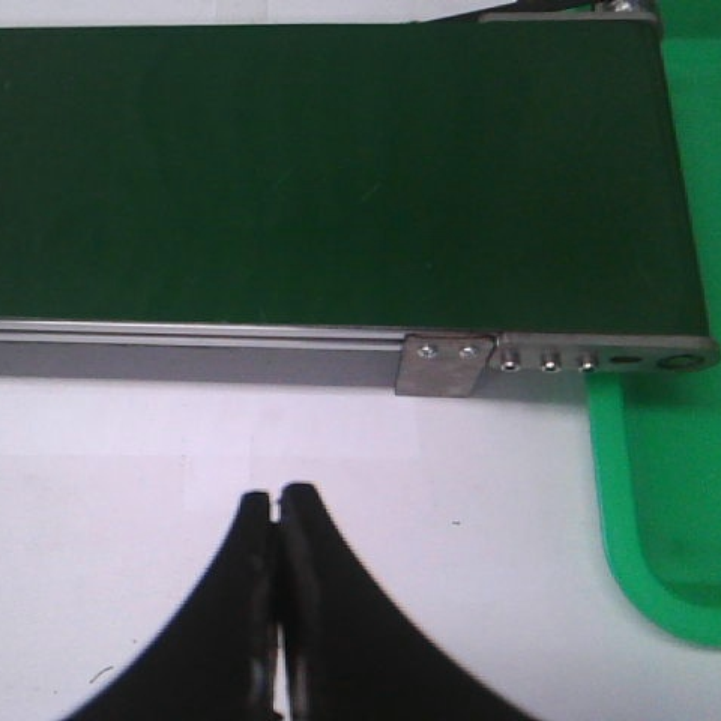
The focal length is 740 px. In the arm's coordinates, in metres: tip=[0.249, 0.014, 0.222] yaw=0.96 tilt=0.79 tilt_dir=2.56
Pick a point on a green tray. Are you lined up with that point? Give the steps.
Green tray: pixel (676, 439)
Where the gripper would land if lowered straight down: (304, 620)
Gap right in the picture ~ 0.165 m
Gap up in the picture ~ 0.078 m
Picture right, in the arm's axes = (cos(yaw), sin(yaw)) = (cos(0.96), sin(0.96)) = (0.574, 0.819)
Picture up, in the arm's axes = (-sin(yaw), cos(yaw)) = (-0.819, 0.574)
Move = gap right * picture right + gap up * picture up = 0.165 * (0.574, 0.819) + 0.078 * (-0.819, 0.574) = (0.031, 0.180) m
Target = tip + move = (0.249, 0.014) + (0.031, 0.180) = (0.280, 0.194) m
Distance to move = sqrt(0.031**2 + 0.180**2) = 0.183 m
Lined up (within 0.02 m)? 0.183 >= 0.02, so no
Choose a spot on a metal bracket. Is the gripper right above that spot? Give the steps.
Metal bracket: pixel (439, 364)
Where the gripper would land if lowered straight down: (304, 620)
Gap right in the picture ~ 0.059 m
Gap up in the picture ~ 0.100 m
Picture right, in the arm's axes = (cos(yaw), sin(yaw)) = (cos(0.96), sin(0.96)) = (0.574, 0.819)
Picture up, in the arm's axes = (-sin(yaw), cos(yaw)) = (-0.819, 0.574)
Move = gap right * picture right + gap up * picture up = 0.059 * (0.574, 0.819) + 0.100 * (-0.819, 0.574) = (-0.048, 0.106) m
Target = tip + move = (0.249, 0.014) + (-0.048, 0.106) = (0.201, 0.120) m
Distance to move = sqrt((-0.048)**2 + 0.106**2) = 0.116 m
Lined up (within 0.02 m)? 0.116 >= 0.02, so no
